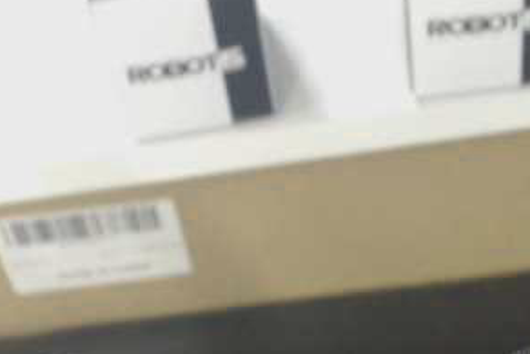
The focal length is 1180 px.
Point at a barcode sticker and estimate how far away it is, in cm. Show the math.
Position in the image: (122, 244)
Opposite edges: (0, 258), (182, 236)
Apparent span = √((182 - 0)² + (258 - 236)²) = 183 px
True span ≈ 6.8 cm
Distance from the camera = focal length · true span / apparent span = 1180 · 6.8 / 183 = 43.8 cm
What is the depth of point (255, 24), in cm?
34.3
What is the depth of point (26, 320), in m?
0.466
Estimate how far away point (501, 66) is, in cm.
35.8
